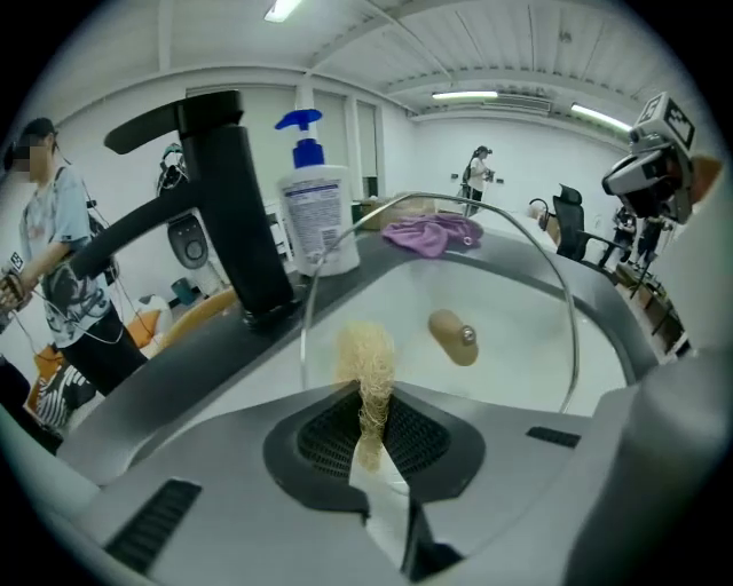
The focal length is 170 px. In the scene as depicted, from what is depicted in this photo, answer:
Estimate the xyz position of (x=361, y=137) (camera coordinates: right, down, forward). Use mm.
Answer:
(-83, -3133, 2756)

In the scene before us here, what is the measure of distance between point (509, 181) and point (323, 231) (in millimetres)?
4806

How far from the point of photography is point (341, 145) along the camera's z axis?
258.9 cm

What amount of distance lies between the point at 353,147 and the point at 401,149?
150.9cm

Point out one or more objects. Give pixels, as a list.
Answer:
- glass lid (515, 333)
- loofah (364, 358)

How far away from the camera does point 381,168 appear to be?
334.8 cm

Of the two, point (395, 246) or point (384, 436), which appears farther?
point (395, 246)

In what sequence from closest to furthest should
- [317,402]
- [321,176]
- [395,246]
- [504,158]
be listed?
[317,402] < [321,176] < [395,246] < [504,158]

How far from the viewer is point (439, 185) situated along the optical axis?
391.4 cm

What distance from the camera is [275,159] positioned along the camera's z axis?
1963mm

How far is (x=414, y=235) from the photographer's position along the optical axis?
10.85 inches

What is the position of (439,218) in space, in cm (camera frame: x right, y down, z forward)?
(13.5, -13.9, 28.7)

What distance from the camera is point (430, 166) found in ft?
12.324

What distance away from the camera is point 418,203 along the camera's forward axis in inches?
94.51

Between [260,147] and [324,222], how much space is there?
2881 millimetres

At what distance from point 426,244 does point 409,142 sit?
5060mm

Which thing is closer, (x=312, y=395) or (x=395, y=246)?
(x=312, y=395)

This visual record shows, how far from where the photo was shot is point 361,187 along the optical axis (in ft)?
10.218
